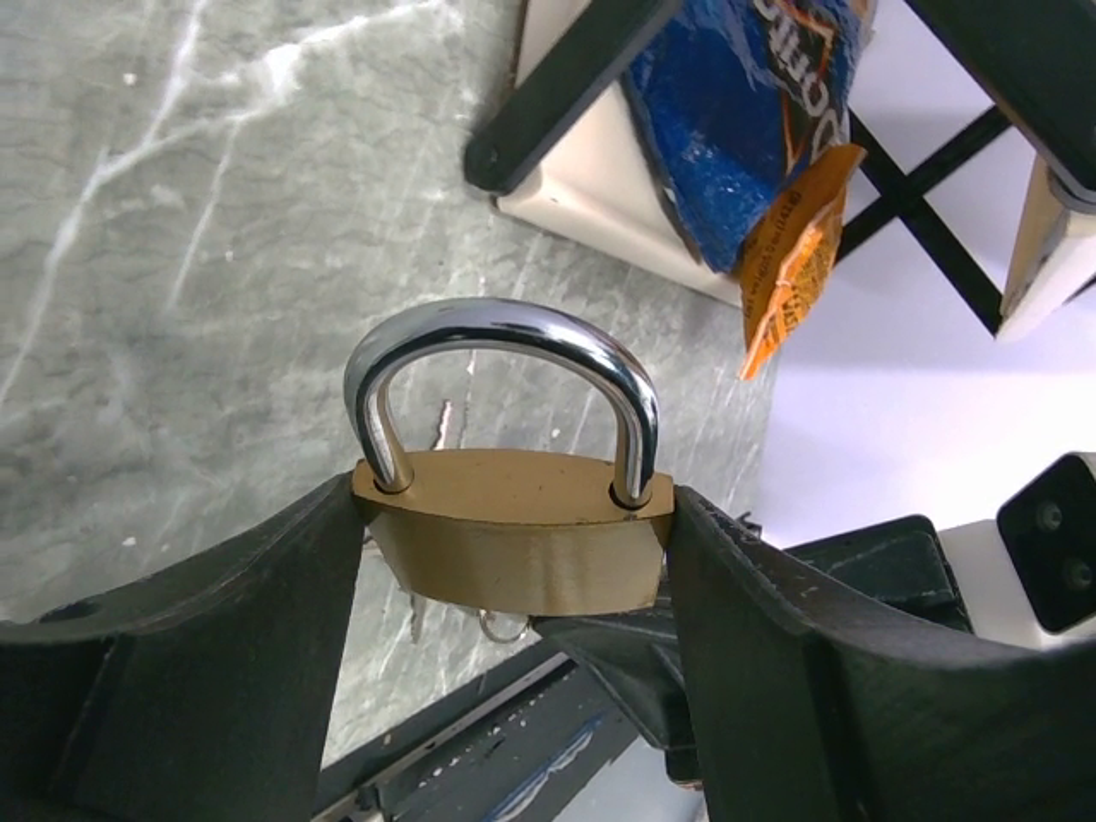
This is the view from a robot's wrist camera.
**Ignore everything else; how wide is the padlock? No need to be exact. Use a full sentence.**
The true width of the padlock is 5 centimetres.

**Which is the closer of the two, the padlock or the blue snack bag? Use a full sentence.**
Measured from the camera, the closer of the padlock and the blue snack bag is the padlock.

